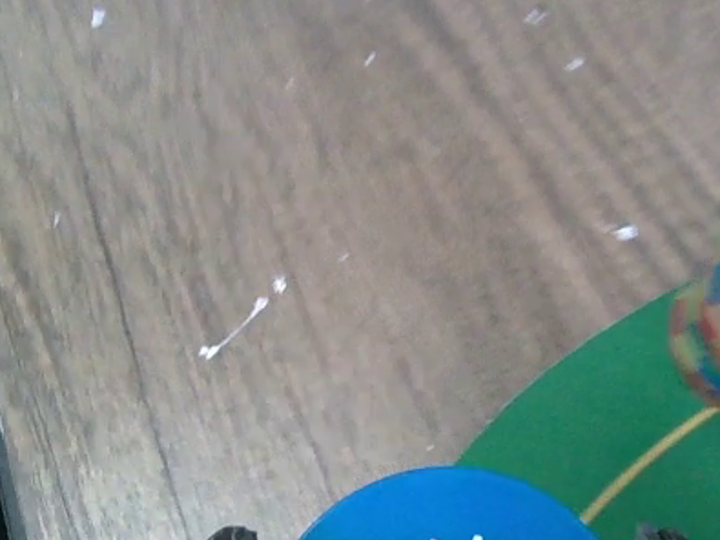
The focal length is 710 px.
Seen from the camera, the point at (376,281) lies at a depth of 222 millimeters.
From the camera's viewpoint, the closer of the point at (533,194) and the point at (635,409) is the point at (635,409).
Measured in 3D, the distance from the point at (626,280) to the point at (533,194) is 41 millimeters.
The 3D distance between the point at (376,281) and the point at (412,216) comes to 26 millimeters.
